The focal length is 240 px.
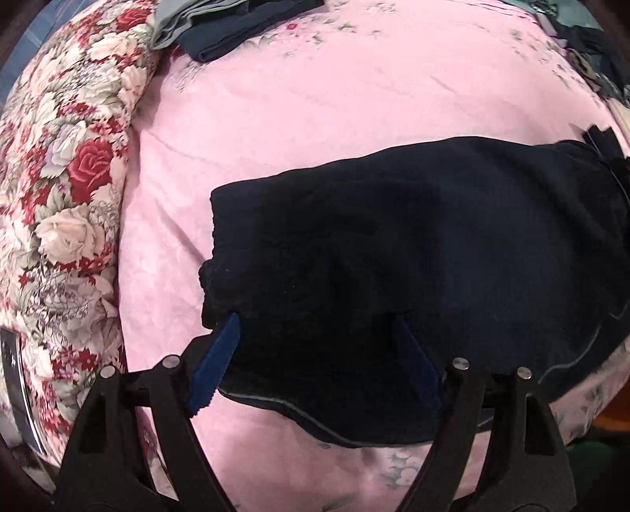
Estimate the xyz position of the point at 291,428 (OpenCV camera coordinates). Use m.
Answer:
(-0.018, 0.140, 0.156)

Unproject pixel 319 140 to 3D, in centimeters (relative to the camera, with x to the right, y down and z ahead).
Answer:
(0.5, -11.0, 22.1)

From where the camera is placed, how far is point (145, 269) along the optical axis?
21.1 cm

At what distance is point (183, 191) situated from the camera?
23.3 centimetres

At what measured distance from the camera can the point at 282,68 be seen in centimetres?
26.3

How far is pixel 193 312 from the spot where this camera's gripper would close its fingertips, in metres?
0.125

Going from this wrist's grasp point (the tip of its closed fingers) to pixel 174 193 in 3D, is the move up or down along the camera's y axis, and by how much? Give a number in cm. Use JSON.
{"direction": "up", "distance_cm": 10.0}

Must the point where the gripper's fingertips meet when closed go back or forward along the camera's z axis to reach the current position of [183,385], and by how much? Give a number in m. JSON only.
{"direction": "back", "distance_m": 0.064}

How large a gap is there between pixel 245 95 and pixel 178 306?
10.38 inches

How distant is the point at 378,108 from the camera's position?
8.72 inches

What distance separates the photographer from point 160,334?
19.3cm

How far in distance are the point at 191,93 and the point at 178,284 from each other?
0.984 ft

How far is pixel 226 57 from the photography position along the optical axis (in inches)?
11.60

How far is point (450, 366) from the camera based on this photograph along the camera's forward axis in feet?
0.234

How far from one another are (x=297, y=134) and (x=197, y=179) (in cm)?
11.8

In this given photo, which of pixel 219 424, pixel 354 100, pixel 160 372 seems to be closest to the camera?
pixel 160 372

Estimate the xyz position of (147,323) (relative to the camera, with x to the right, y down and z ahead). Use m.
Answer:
(-0.172, 0.073, 0.199)

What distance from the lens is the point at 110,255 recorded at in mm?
207

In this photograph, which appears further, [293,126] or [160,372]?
[293,126]

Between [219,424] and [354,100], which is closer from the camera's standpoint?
[219,424]

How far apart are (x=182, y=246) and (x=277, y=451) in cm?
20.6

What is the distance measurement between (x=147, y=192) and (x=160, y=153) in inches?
2.42

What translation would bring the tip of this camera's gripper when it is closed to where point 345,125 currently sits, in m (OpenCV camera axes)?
(0.032, -0.163, 0.091)

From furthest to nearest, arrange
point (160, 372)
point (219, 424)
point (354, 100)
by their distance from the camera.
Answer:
point (354, 100), point (219, 424), point (160, 372)

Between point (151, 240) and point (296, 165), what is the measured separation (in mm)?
173

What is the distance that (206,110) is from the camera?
0.266 metres

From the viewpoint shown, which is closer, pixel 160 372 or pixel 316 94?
pixel 160 372
